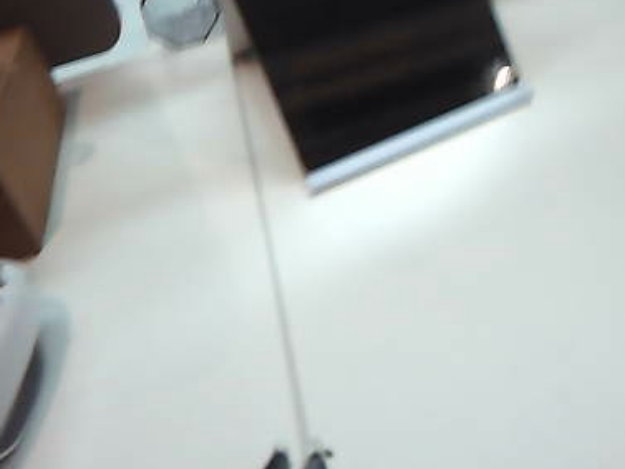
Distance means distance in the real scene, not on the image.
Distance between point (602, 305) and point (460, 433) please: 4.5 inches
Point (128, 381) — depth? 18.7 inches
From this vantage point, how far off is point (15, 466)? 17.7 inches
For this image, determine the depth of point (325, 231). 21.1 inches
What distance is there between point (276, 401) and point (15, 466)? 5.9 inches
